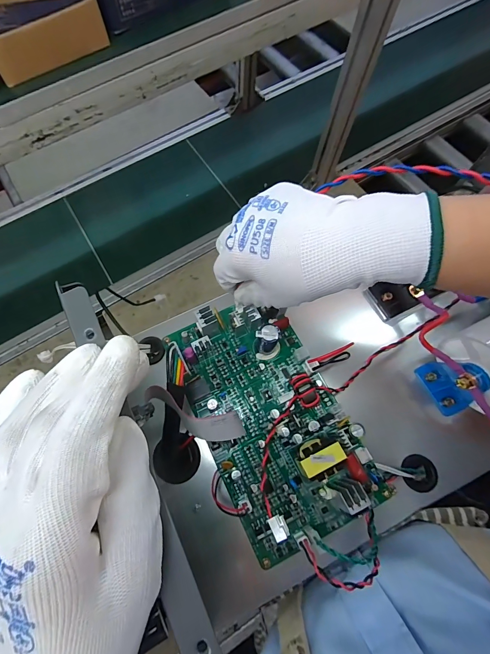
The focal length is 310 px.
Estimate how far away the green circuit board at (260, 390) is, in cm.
25.8
